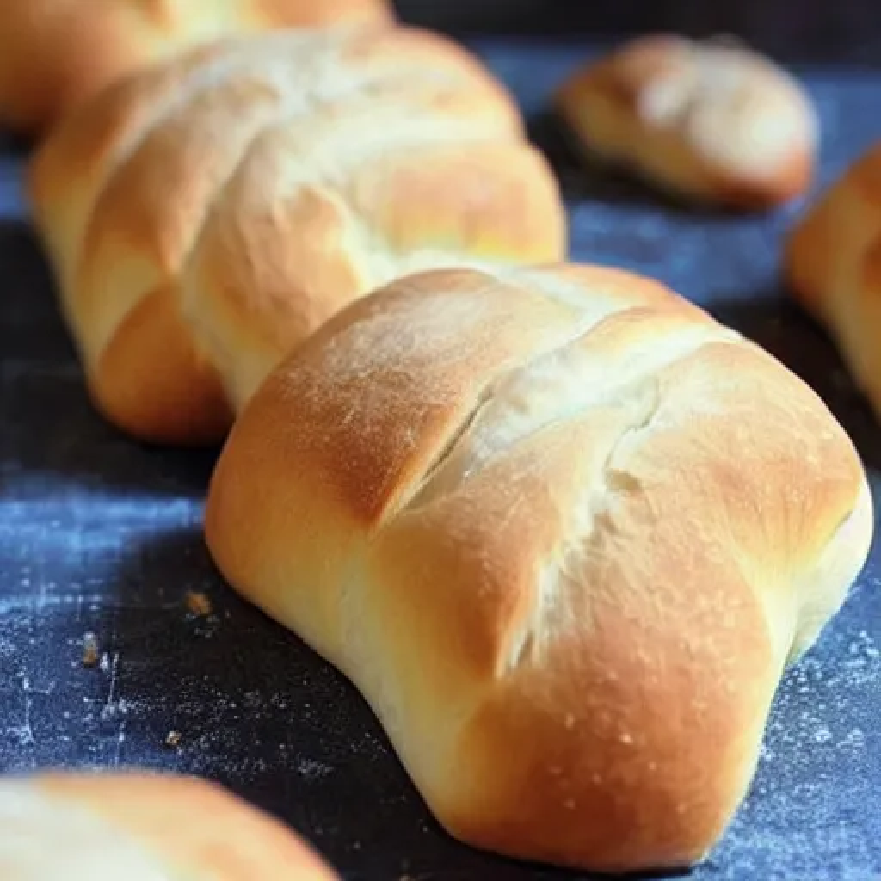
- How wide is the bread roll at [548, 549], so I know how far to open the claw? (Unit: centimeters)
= 8.5
